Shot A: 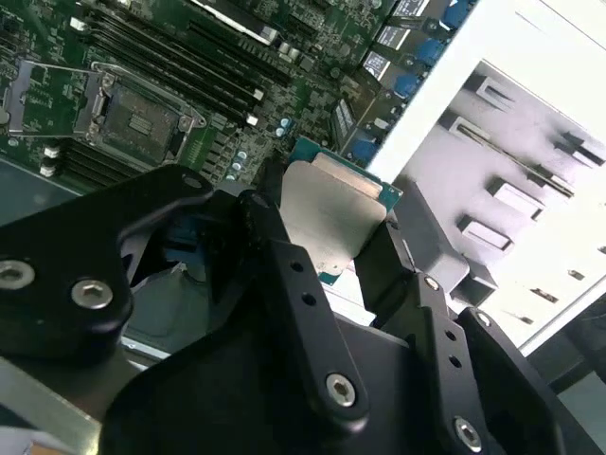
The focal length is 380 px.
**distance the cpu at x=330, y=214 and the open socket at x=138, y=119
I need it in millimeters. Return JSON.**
{"value_mm": 260}

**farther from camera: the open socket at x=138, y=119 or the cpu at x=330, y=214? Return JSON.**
{"value": "open socket"}

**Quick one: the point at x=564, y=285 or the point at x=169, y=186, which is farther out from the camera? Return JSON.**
{"value": "point at x=564, y=285"}

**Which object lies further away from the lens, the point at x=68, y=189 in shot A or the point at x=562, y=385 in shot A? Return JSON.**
{"value": "point at x=562, y=385 in shot A"}

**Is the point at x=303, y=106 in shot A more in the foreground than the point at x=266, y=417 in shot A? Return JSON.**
{"value": false}

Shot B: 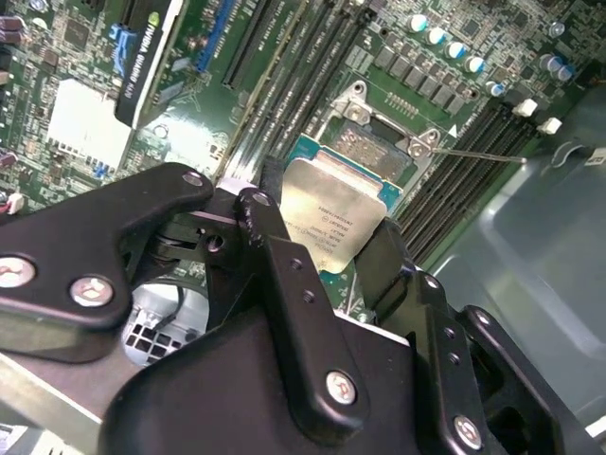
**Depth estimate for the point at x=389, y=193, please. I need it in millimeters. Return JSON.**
{"value_mm": 144}

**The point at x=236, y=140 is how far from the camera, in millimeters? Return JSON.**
{"value_mm": 239}

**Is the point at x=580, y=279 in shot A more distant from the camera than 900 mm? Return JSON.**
{"value": false}

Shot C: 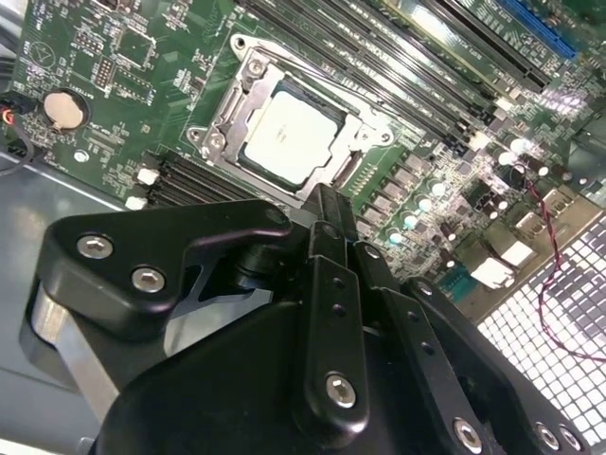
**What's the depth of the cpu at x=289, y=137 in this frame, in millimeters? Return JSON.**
{"value_mm": 211}

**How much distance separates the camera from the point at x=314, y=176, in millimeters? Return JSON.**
{"value_mm": 224}

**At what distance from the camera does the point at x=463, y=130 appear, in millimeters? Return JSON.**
{"value_mm": 208}

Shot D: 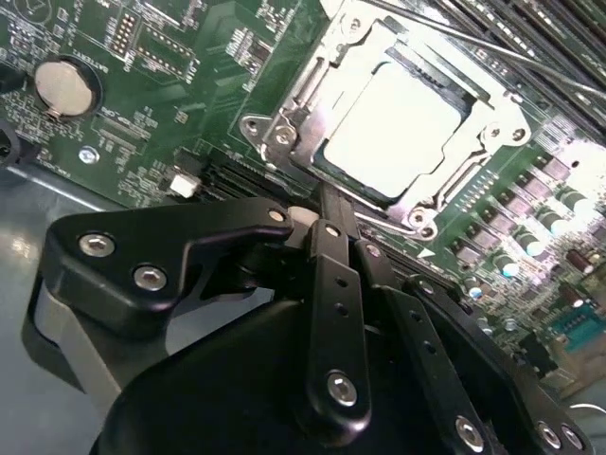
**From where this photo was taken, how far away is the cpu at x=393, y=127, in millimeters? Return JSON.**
{"value_mm": 146}

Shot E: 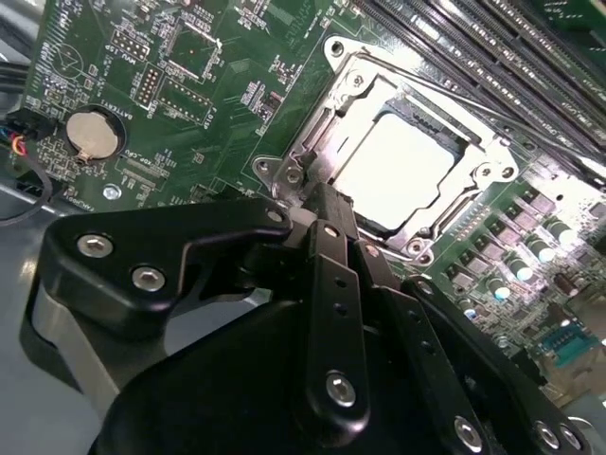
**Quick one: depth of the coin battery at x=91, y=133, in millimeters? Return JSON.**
{"value_mm": 152}

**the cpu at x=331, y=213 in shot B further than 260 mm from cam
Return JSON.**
{"value": false}

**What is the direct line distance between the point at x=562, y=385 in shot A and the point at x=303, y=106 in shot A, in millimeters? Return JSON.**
{"value_mm": 2016}

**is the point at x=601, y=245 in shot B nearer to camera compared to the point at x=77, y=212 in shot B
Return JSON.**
{"value": false}

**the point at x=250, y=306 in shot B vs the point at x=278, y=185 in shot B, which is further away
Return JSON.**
{"value": "point at x=278, y=185 in shot B"}

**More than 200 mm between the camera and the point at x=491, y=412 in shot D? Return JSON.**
{"value": false}

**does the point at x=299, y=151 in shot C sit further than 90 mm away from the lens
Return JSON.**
{"value": true}

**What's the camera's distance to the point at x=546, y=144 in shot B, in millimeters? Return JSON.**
{"value_mm": 238}

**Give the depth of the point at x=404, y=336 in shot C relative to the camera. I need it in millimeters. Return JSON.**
{"value_mm": 84}

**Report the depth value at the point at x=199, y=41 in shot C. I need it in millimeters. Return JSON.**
{"value_mm": 193}

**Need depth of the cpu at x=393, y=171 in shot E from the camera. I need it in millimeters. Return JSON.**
{"value_mm": 161}

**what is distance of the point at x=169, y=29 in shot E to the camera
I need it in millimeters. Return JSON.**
{"value_mm": 139}

